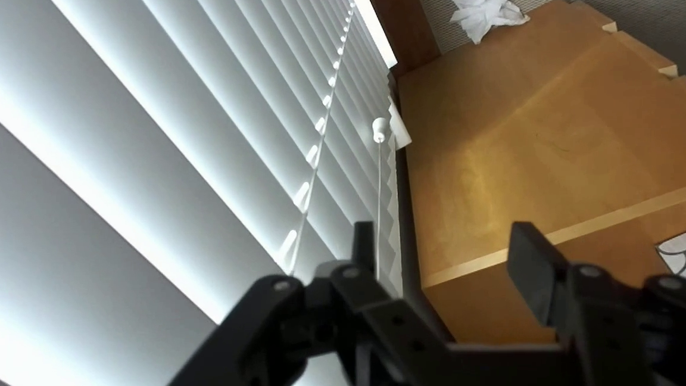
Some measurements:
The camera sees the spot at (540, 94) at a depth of 82.4 centimeters.
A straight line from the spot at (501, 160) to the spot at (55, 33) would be 71.4 centimeters long.
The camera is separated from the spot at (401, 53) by 118.8 centimeters.
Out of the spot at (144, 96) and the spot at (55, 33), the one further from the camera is the spot at (144, 96).
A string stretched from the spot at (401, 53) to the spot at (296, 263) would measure 108.7 centimeters.
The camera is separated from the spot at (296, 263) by 19.8 centimeters.
